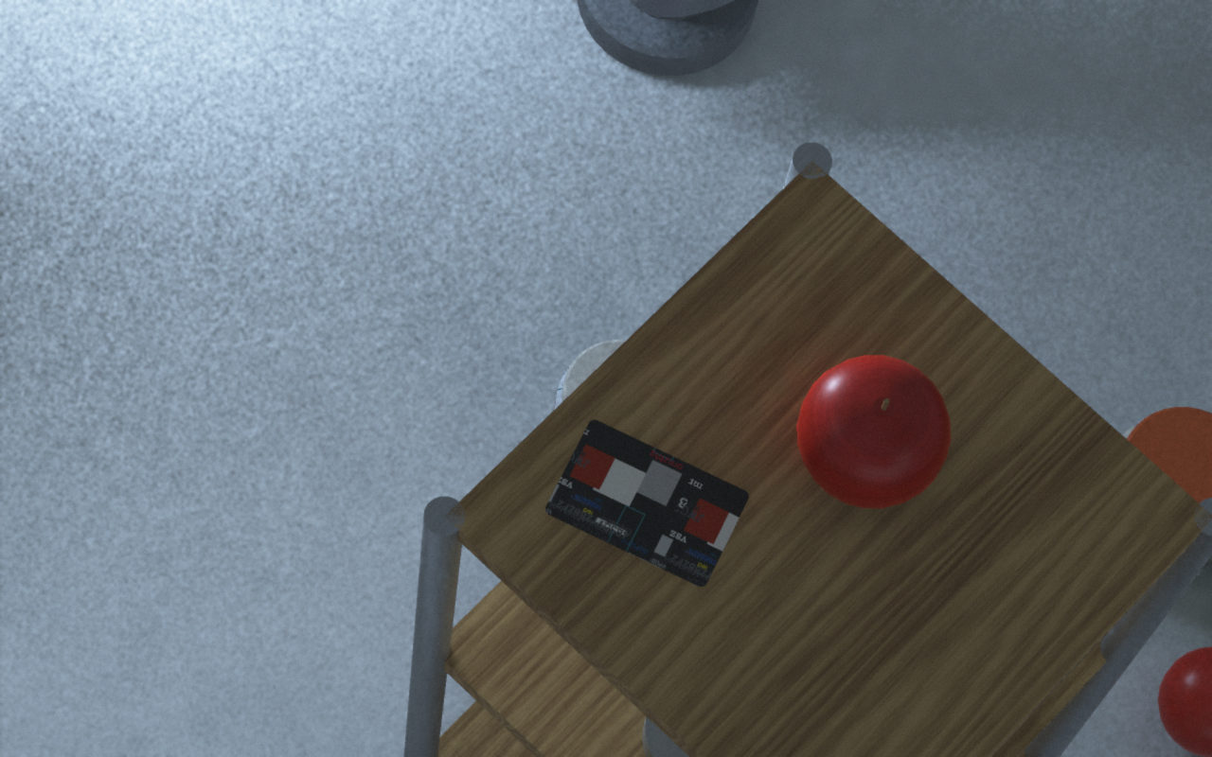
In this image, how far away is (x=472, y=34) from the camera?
2.383 meters

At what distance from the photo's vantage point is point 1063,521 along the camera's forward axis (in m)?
1.785

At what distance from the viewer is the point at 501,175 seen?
2350mm

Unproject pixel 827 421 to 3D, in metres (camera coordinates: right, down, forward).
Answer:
(0.104, 0.020, 1.732)

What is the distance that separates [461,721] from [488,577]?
0.323ft

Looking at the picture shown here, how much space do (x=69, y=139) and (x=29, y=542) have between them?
270 mm

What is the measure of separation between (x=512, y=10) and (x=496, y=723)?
483 mm

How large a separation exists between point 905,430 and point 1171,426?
0.520 m

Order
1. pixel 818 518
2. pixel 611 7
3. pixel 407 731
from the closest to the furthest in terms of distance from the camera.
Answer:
1. pixel 818 518
2. pixel 407 731
3. pixel 611 7

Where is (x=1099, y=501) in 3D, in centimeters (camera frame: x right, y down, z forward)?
(24.1, 6.0, 179.0)

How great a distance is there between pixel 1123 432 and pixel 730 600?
62.5 centimetres

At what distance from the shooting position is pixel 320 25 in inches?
93.60

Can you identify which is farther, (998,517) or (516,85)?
(516,85)

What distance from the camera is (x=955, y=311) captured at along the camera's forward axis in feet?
5.970

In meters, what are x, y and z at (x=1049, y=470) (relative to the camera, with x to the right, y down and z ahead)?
(0.217, 0.045, 1.794)

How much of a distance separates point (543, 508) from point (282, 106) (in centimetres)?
65.8

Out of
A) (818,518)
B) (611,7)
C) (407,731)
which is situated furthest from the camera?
(611,7)

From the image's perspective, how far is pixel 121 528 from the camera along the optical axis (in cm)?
225.0

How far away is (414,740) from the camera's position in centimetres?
213.0

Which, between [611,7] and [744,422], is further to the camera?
[611,7]

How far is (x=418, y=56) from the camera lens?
2375 millimetres

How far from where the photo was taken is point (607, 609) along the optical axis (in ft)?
5.752
